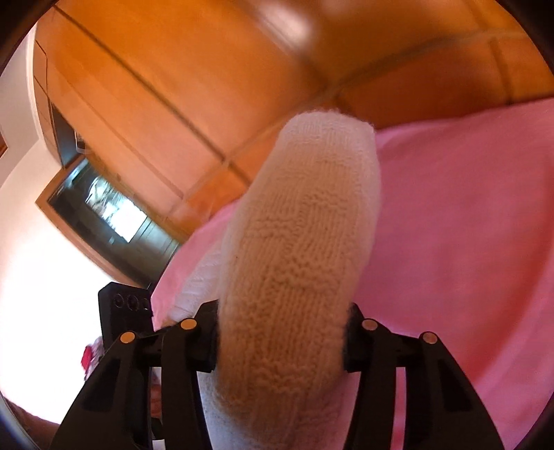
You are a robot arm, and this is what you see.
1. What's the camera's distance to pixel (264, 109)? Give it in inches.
17.6
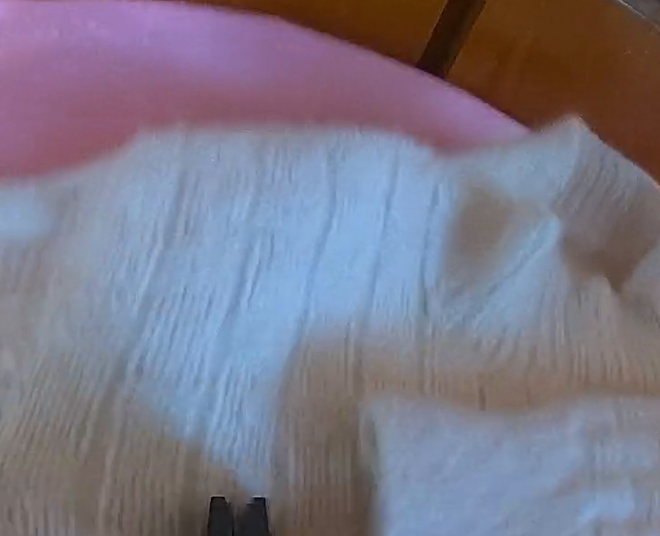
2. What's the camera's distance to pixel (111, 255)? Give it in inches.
5.4
